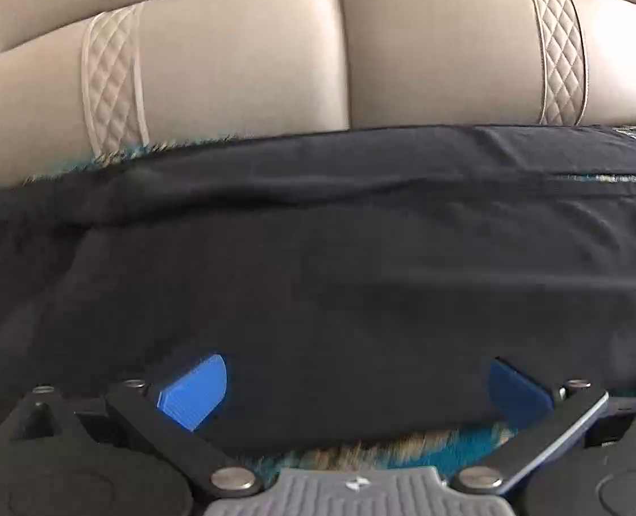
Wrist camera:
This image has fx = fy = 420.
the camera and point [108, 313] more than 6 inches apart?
Yep
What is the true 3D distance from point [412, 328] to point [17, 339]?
10.2 inches
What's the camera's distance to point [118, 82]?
19.9 inches
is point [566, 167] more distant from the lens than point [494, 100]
Nope
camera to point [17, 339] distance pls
9.3 inches
